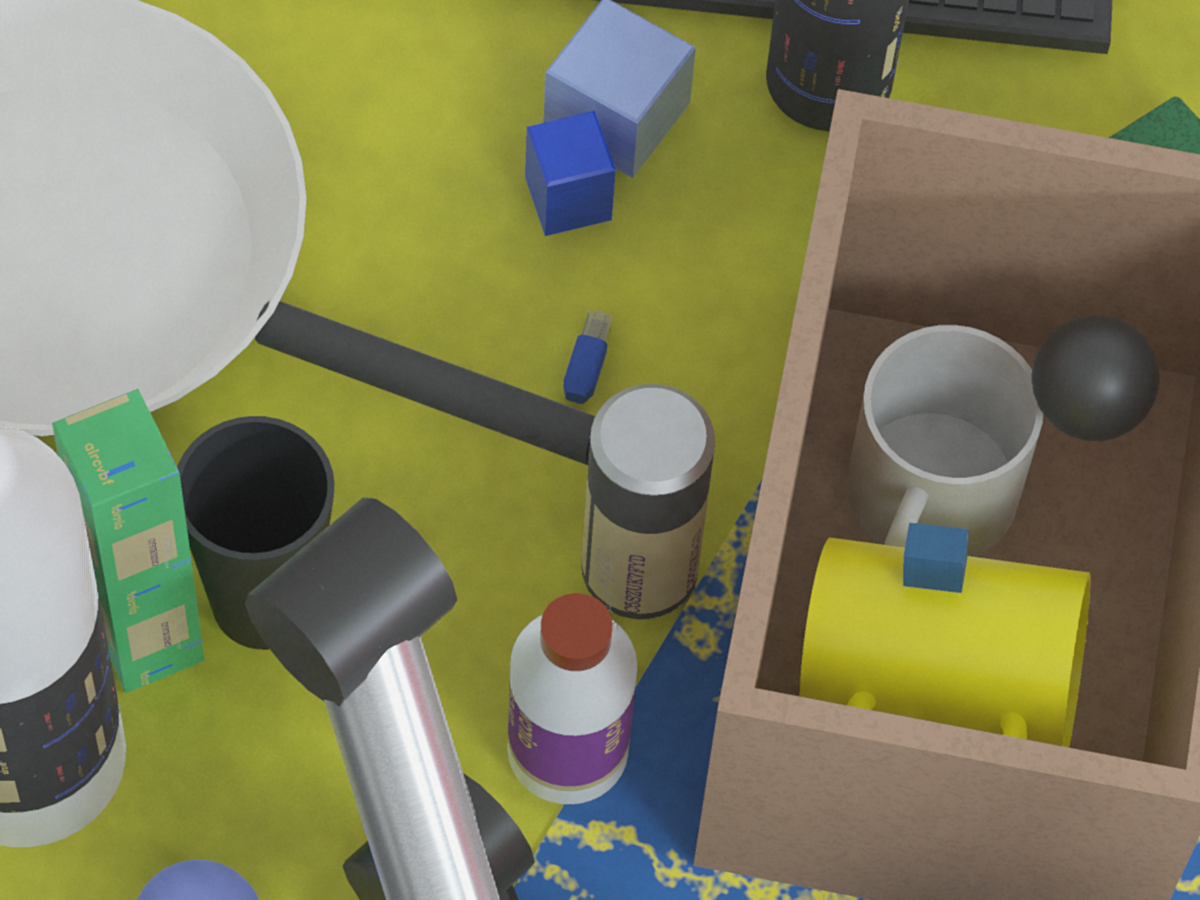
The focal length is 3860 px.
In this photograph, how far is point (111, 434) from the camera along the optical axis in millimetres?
1569

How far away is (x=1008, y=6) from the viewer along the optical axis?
1885 mm

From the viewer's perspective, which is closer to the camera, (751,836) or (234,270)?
(751,836)

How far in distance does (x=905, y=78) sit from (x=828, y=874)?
16.79 inches

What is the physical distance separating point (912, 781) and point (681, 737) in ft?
0.59

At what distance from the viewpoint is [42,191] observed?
6.013 feet

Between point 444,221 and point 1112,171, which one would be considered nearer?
point 1112,171

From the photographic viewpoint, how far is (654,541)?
65.67 inches

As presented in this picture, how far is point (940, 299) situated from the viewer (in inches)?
70.53

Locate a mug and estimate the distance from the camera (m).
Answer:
(945,430), 1.786 m

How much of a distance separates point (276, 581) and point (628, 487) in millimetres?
251

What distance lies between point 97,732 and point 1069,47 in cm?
60.3

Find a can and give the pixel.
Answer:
(646, 500)

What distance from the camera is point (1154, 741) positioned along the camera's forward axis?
168.1 cm

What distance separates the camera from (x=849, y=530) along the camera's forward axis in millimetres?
1765

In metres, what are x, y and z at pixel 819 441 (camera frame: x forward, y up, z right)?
(1.786, 0.004, 0.102)

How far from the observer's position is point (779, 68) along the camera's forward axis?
1.84 meters

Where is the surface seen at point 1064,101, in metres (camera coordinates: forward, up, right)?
(1.881, 0.170, 0.226)

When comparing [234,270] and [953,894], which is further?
[234,270]
